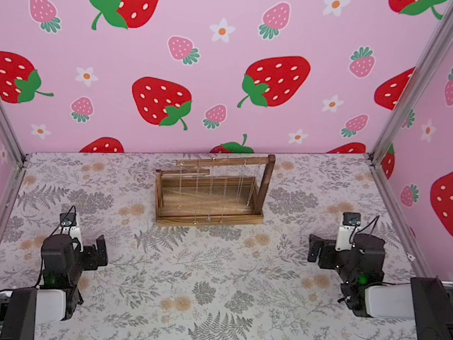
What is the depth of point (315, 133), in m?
1.218
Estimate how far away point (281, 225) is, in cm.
107.1
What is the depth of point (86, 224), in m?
1.073
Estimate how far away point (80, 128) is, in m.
1.192
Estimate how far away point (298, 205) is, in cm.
111.4
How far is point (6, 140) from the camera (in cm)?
118.6
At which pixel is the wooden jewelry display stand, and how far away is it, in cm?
(199, 191), 115.4 cm
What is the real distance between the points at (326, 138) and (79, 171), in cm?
81.1
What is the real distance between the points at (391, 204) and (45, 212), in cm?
105.6
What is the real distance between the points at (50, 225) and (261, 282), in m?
0.604
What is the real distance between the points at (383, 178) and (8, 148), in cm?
123.0
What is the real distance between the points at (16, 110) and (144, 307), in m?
0.695
